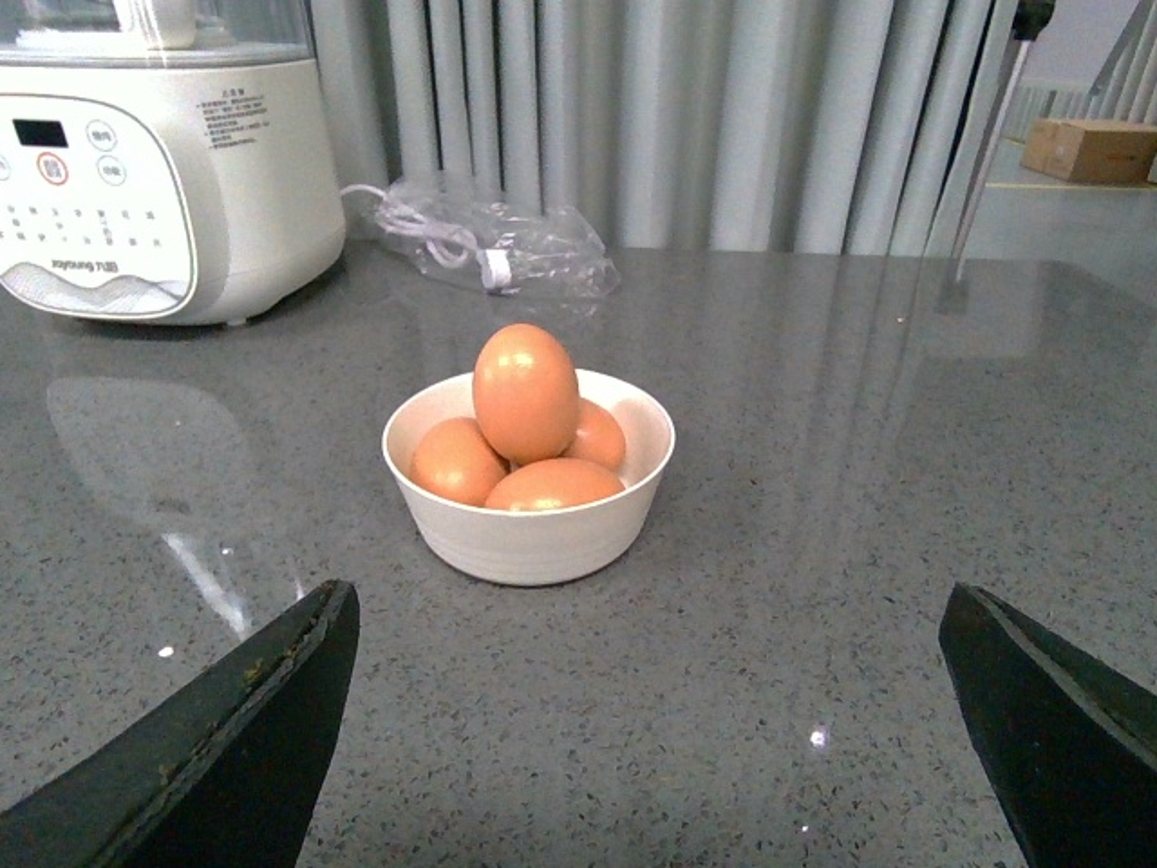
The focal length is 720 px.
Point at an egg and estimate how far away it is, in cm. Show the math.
Position in the image: (525, 387)
Opposite edges: (472, 398), (577, 389)
Span in the image = √((577 − 472)² + (398 − 389)²) = 105 px
Physical span ≈ 4.2 cm
Depth = focal length × physical span ÷ span in the image = 720 × 4.2 ÷ 105 = 28.8 cm
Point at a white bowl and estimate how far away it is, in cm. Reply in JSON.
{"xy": [552, 547], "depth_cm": 26.0}
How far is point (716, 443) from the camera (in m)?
0.382
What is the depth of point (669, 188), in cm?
69.6
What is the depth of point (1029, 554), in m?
0.306
